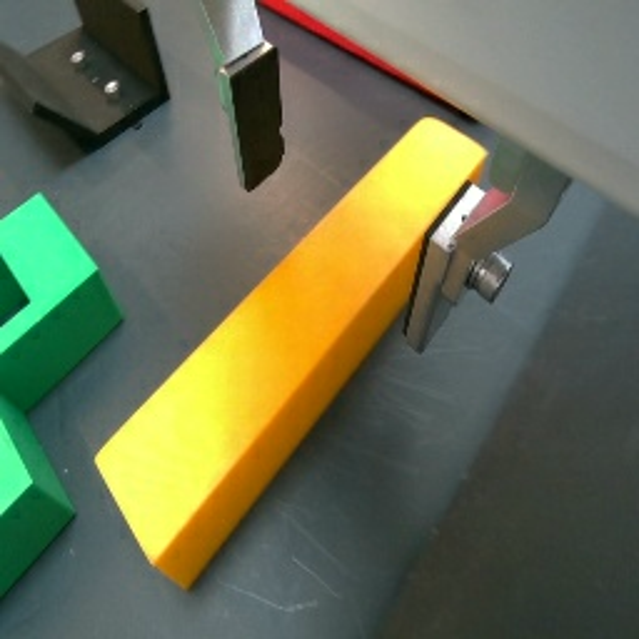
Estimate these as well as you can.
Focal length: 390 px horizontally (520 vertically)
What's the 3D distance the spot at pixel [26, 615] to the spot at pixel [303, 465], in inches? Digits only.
4.3

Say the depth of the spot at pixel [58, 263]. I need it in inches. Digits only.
7.0

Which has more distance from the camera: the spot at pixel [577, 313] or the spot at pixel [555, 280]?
spot at pixel [555, 280]

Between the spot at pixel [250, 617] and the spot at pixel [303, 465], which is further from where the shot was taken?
spot at pixel [303, 465]

